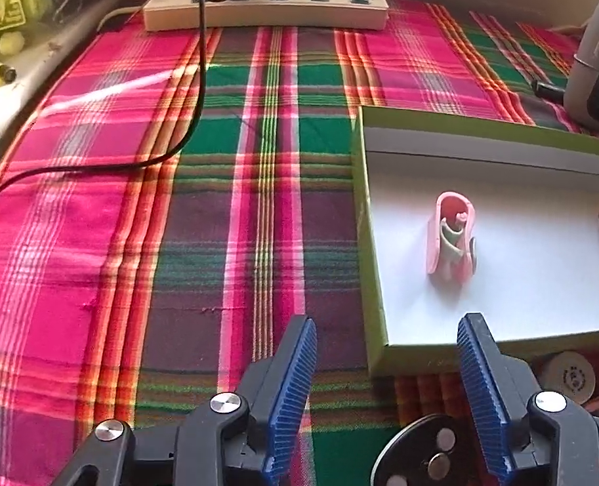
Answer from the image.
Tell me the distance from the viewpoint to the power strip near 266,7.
I'd estimate 348 millimeters.

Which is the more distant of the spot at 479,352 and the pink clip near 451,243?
It's the pink clip near 451,243.

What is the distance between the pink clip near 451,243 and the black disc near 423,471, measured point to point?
I'd say 114 millimeters.

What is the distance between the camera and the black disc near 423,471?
125 millimeters or so.

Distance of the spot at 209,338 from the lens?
176 millimeters, roughly.

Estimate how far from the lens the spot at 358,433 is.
The spot at 358,433 sits about 152 millimeters away.

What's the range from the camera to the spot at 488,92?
Close to 308 millimeters.

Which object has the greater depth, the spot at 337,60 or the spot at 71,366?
It's the spot at 337,60.

